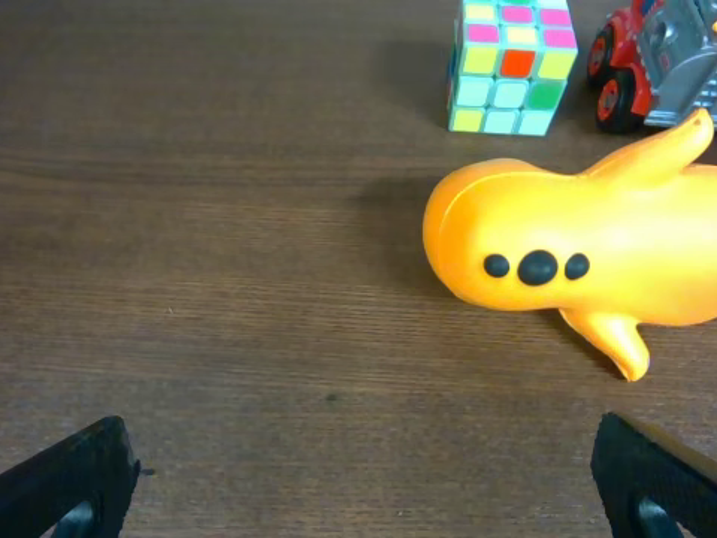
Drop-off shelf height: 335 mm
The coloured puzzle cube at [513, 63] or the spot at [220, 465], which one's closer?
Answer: The spot at [220, 465].
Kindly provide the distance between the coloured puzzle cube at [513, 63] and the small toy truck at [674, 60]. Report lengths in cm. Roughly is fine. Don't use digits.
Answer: Seven centimetres.
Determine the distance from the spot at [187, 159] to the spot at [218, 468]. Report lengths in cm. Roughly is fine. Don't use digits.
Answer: Seventeen centimetres.
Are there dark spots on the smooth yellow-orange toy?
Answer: Yes, there are.
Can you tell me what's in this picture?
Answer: A yellow-orange toy with dark spots, a colourful puzzle cube and a partly visible red and grey toy truck sit on a brown wooden surface, with dark gripper fingers at the bottom corners.
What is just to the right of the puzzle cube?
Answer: A red and grey toy truck
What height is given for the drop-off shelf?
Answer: The drop-off shelf height is 335 mm.
